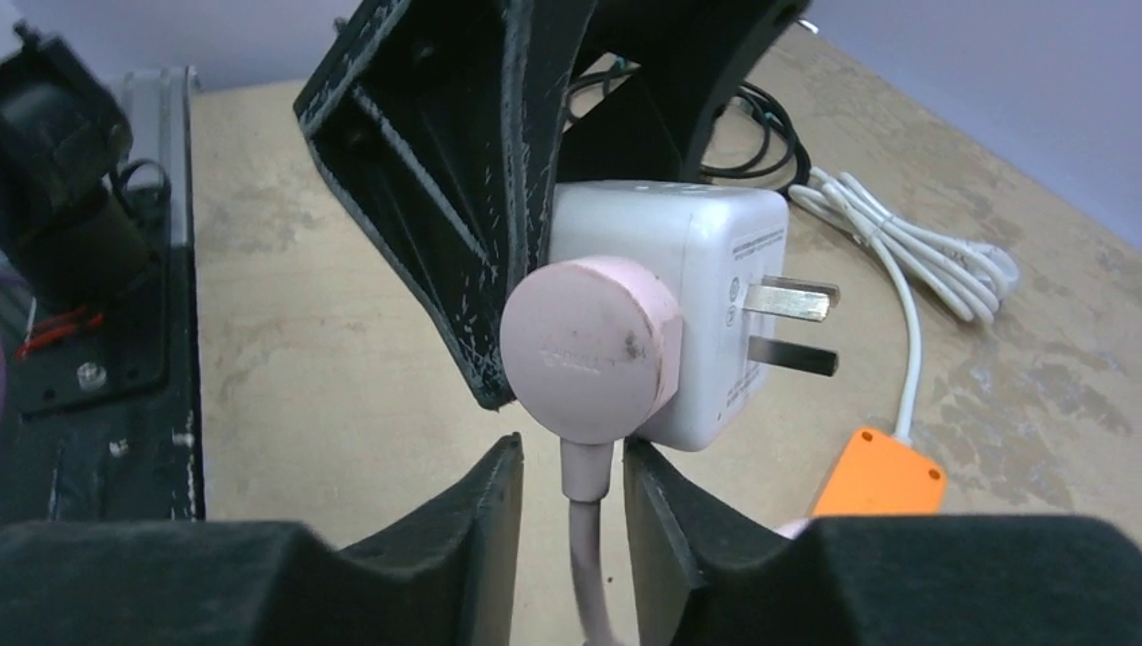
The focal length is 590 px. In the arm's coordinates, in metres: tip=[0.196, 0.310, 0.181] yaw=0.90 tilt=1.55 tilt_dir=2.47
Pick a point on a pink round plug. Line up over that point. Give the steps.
Pink round plug: pixel (593, 315)
Spot straight below the gripper: (556, 624)
Gap right in the image ≈ 0.001 m
Gap up in the image ≈ -0.007 m (as if seen from straight overhead; perspective puts the point's pixel above the landing spot)
Image right, in the arm's axes = (cos(yaw), sin(yaw)) = (cos(0.90), sin(0.90)) = (0.622, 0.783)
Image up, in the arm's axes = (-sin(yaw), cos(yaw)) = (-0.783, 0.622)
Move = gap right × image right + gap up × image up = 0.001 × (0.622, 0.783) + (-0.007) × (-0.783, 0.622) = (0.006, -0.004) m
Target = tip + move = (0.196, 0.310) + (0.006, -0.004) = (0.202, 0.306) m
Distance to move = √(0.006² + (-0.004)²) = 0.007 m
Lined up before the move (within 0.02 m)? 0.007 < 0.02, so yes
